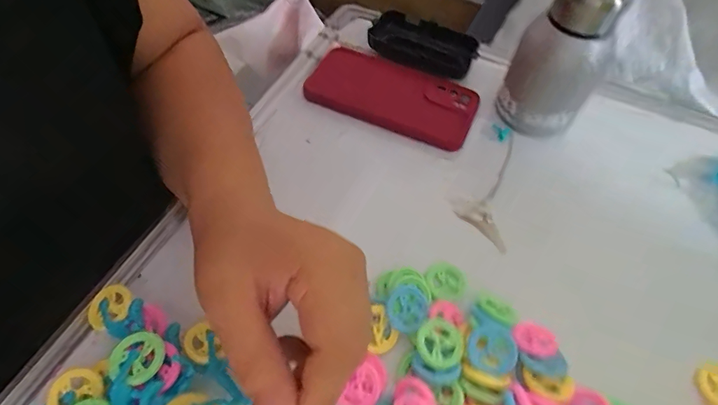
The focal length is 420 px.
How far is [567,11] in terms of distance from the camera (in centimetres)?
32.3

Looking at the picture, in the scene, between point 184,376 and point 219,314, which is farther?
point 184,376

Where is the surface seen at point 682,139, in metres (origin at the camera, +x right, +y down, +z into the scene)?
(0.302, -0.058, 0.395)

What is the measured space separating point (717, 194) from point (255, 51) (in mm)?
637

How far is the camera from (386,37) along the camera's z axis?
45.4 cm

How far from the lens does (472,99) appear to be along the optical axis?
15.76 inches

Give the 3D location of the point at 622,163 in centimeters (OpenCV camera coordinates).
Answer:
(23.5, -3.5, 37.8)

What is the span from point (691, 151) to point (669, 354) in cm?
18.5

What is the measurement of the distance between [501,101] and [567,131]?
0.064 meters

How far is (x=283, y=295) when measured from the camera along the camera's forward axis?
195 mm

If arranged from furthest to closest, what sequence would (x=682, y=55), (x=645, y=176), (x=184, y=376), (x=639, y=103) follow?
(x=682, y=55)
(x=639, y=103)
(x=645, y=176)
(x=184, y=376)

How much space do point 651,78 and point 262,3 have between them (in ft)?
3.038

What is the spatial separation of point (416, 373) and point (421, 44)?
33.7 centimetres

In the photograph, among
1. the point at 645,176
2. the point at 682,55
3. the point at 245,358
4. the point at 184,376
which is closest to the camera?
the point at 245,358

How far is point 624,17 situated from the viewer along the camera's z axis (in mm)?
530

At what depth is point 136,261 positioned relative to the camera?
0.320 metres

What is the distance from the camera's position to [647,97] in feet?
1.389

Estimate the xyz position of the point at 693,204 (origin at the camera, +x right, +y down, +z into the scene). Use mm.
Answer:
(291, 2, 368)

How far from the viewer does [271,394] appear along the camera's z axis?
0.173 metres

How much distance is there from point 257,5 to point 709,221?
1.085 metres

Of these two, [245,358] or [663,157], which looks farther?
[663,157]

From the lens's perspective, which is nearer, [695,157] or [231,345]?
[231,345]

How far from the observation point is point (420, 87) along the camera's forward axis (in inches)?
16.42
